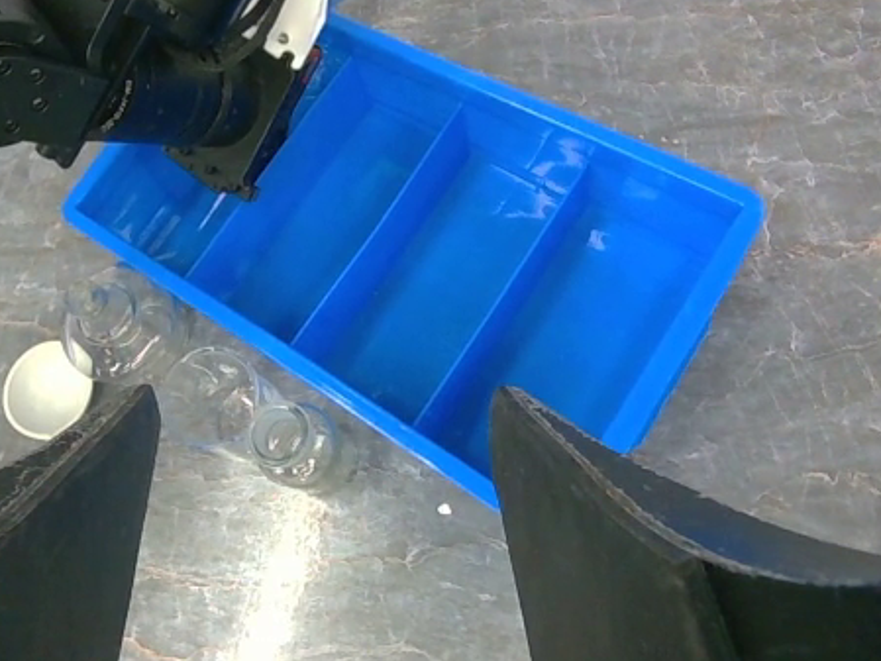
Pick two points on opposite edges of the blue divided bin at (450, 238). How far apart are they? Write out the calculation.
True size ≈ 19.2 cm
Edge pixels: (312, 383), (507, 88)
Size in pixels = √((507 - 312)² + (383 - 88)²) = 354 px
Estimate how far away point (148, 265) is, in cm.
43.8
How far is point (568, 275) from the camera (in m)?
0.462
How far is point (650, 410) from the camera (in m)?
0.346
